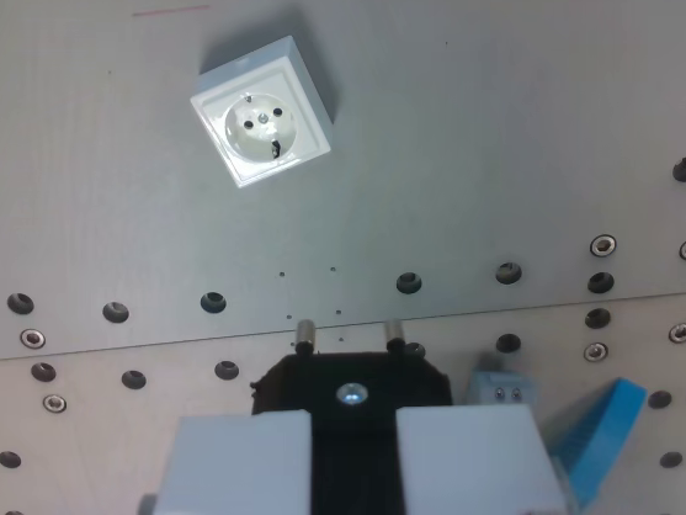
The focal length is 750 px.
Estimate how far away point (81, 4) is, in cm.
44.0
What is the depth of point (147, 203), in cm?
49.9
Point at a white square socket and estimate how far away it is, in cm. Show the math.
Position in the image: (256, 102)
Opposite edges: (237, 59), (286, 169)
Apparent size = √((286 - 237)² + (169 - 59)²) = 120 px
Physical size ≈ 6.9 cm
Depth = focal length · physical size / apparent size = 750 · 6.9 / 120 = 43.1 cm
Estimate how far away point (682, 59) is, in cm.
45.9
